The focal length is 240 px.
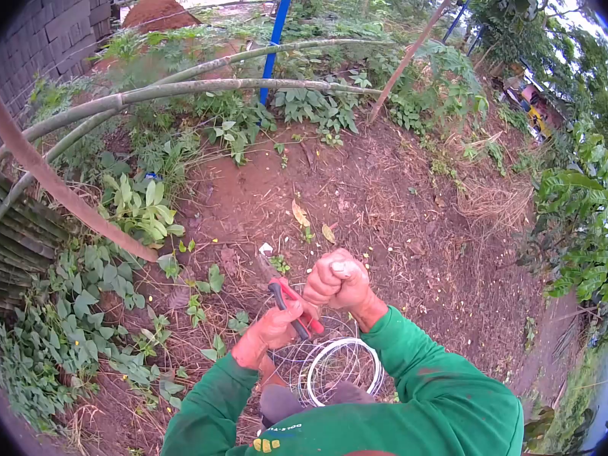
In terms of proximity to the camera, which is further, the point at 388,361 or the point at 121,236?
the point at 121,236

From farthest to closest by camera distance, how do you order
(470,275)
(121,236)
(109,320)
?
(470,275), (109,320), (121,236)

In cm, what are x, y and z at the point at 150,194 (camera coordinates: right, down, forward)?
(-59.4, -13.0, 76.0)

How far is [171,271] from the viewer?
1007mm

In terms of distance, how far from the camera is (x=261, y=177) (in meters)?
1.391

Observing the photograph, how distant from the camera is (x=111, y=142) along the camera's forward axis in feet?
3.343

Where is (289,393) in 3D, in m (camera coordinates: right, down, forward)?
(-0.052, 0.569, 0.657)

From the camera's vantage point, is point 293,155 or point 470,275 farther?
point 470,275

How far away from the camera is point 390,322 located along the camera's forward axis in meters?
0.322

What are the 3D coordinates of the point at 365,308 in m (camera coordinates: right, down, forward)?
(0.092, 0.120, 0.329)

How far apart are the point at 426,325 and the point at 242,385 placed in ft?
5.411

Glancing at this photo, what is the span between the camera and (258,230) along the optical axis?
132.8 centimetres

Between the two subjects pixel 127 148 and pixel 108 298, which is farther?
pixel 127 148

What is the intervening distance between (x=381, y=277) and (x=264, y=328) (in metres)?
1.246

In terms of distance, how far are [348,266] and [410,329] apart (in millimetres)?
184

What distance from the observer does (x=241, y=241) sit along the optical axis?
1271 mm

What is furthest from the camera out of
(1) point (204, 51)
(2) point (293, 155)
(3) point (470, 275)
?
(3) point (470, 275)

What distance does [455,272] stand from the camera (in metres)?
1.730

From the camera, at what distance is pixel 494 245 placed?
2004 millimetres

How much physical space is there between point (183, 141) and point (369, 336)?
4.200 feet

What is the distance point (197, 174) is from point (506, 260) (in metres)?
3.371

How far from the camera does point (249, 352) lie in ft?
1.202

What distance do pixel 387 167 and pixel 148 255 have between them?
178.4cm
